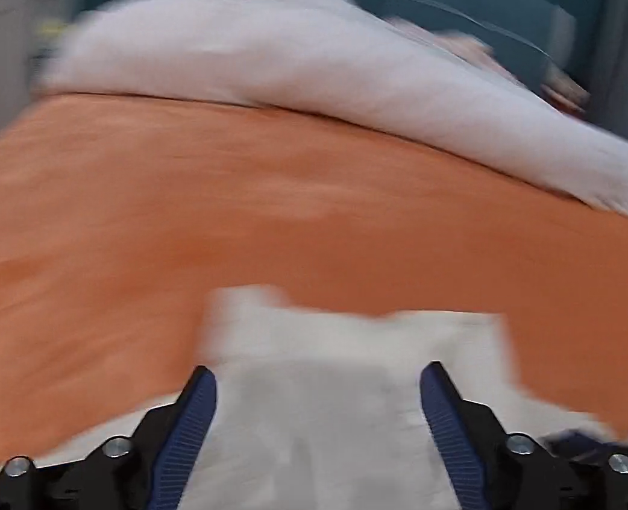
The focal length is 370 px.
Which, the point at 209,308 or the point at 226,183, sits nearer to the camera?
the point at 209,308

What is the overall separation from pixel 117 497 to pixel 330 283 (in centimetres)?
32.5

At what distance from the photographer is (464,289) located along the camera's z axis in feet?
1.364

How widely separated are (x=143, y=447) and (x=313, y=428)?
177 millimetres

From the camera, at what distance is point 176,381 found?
0.862 ft

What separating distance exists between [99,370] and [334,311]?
0.217 metres

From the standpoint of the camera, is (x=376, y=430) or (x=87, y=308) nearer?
(x=376, y=430)

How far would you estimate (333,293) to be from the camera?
1.210ft

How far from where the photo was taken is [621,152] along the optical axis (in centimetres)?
77.1

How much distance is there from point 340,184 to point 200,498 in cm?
44.8

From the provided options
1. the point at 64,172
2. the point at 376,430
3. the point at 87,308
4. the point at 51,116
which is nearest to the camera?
the point at 376,430

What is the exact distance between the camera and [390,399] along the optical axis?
26.7 centimetres

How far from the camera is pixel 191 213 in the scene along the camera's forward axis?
42.3cm

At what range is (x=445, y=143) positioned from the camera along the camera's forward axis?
2.282ft

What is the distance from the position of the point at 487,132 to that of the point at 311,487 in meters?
0.698

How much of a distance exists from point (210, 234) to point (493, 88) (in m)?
0.661

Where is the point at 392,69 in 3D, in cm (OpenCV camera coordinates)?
(14.4, -35.3, 63.6)

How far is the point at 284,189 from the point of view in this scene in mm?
499

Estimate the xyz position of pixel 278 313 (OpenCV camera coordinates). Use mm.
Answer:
(-29, 48, 302)

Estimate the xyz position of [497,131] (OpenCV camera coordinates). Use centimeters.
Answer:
(36.5, -25.4, 66.1)

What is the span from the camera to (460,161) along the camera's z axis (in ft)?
2.439

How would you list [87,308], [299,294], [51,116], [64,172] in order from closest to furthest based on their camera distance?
[87,308] → [299,294] → [64,172] → [51,116]

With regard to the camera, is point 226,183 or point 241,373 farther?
point 226,183
